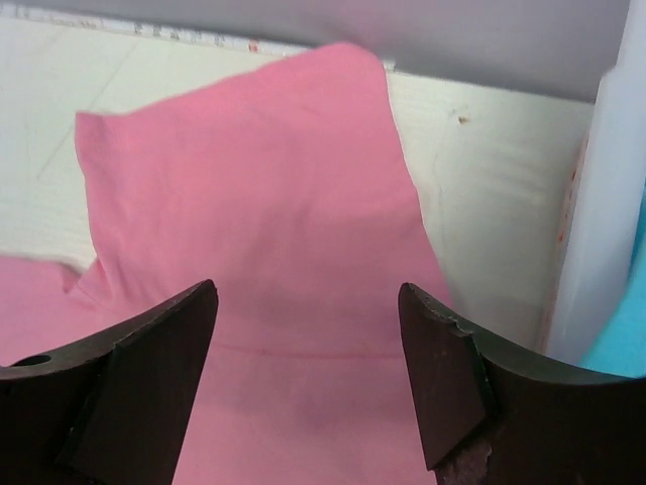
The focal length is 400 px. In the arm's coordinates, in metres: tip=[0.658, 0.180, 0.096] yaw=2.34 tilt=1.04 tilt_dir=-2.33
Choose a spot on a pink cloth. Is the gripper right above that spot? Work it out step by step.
Pink cloth: pixel (260, 182)
Spot straight below the gripper: (321, 297)
Error right in the image ≈ -0.035 m
Error up in the image ≈ 0.064 m
Image right, in the arm's axes = (cos(yaw), sin(yaw)) = (cos(2.34), sin(2.34)) = (-0.696, 0.718)
Image up, in the arm's axes = (-sin(yaw), cos(yaw)) = (-0.718, -0.696)
Move = error right × image right + error up × image up = -0.035 × (-0.696, 0.718) + 0.064 × (-0.718, -0.696) = (-0.022, -0.070) m
New position = tip + move = (0.658, 0.180) + (-0.022, -0.070) = (0.636, 0.110) m
Length of the move = √((-0.022)² + (-0.070)²) = 0.073 m
Lined up (within 0.02 m)? 0.073 ≥ 0.02, so no
